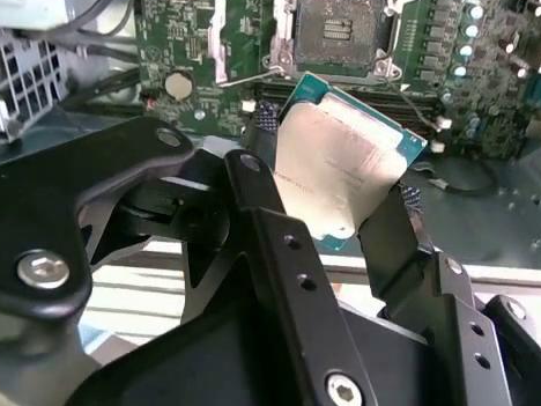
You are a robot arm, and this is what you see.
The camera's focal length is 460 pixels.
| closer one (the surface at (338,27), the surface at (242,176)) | The surface at (242,176). |
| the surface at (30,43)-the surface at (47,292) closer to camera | The surface at (47,292). |
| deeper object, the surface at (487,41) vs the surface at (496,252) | The surface at (487,41). |
